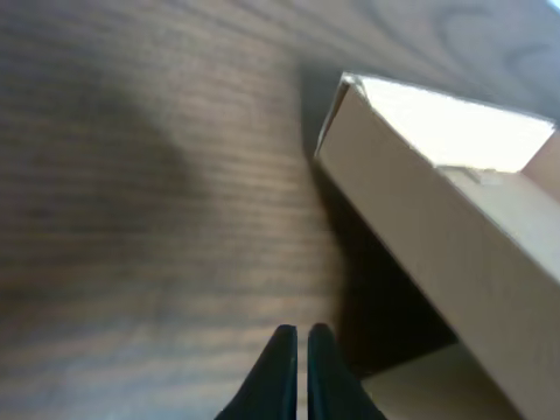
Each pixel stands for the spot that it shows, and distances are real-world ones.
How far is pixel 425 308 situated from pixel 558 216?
4.18 inches

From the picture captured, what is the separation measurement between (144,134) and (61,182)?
3.4cm

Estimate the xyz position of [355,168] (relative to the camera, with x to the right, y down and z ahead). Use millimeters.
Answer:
(31, -17, 153)

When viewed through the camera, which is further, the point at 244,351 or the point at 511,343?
the point at 244,351

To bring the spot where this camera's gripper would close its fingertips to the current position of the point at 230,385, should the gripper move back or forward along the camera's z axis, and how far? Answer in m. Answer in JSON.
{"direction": "forward", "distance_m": 0.055}

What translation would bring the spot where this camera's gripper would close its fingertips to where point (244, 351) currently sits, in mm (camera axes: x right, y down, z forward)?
(-19, 24, 61)

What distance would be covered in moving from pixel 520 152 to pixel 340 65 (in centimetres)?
14.3

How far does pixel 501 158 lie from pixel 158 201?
0.22m

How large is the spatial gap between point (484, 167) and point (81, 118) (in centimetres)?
23.0

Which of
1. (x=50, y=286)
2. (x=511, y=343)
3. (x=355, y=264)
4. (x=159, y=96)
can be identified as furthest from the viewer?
(x=355, y=264)

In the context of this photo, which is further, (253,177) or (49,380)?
(253,177)

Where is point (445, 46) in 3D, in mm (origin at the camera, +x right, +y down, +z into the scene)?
(124, -123, 276)

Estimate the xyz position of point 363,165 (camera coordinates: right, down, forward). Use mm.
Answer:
(33, -18, 148)

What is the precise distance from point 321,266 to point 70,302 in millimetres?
105

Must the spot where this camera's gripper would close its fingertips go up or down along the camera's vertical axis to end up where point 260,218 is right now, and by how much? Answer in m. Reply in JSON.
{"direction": "up", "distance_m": 0.030}

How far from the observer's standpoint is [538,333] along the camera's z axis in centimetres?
9.5

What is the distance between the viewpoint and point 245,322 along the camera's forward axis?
0.16 meters

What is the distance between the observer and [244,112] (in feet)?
0.57

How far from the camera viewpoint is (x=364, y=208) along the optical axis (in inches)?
5.89

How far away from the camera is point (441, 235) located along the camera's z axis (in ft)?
0.39

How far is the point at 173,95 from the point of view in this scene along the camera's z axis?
15.6cm

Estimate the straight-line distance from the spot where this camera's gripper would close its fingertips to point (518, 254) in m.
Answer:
0.07

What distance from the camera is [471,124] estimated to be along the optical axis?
20.5 cm

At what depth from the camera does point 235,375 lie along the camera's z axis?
0.15m

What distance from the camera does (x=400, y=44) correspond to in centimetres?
24.6

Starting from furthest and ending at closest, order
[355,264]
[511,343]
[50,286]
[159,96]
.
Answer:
[355,264] → [159,96] → [50,286] → [511,343]

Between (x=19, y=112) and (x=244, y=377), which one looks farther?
(x=244, y=377)
